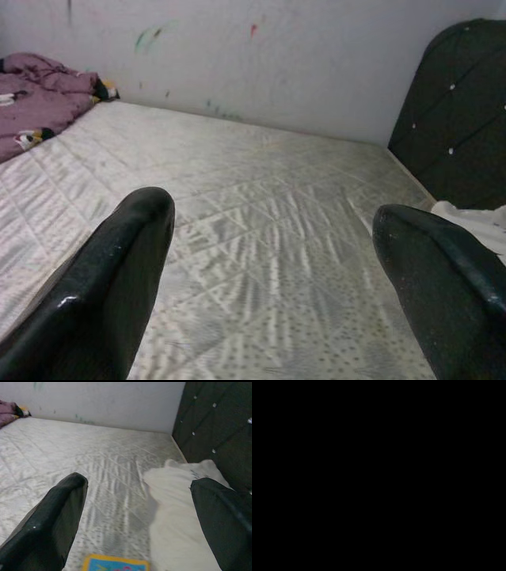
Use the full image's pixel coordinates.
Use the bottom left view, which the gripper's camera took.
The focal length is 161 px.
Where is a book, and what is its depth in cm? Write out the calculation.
Position in the image: (116, 565)
Endpoints: (83, 562), (148, 562)
Size in pixels = 148 - 83 = 65 px
Actual size ≈ 19.3 cm
Depth = focal length × actual size / size in pixels = 161 × 19.3 / 65 = 47.8 cm
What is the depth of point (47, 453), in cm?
94.1
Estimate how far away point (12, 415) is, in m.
1.287
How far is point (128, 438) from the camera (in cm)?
125.2
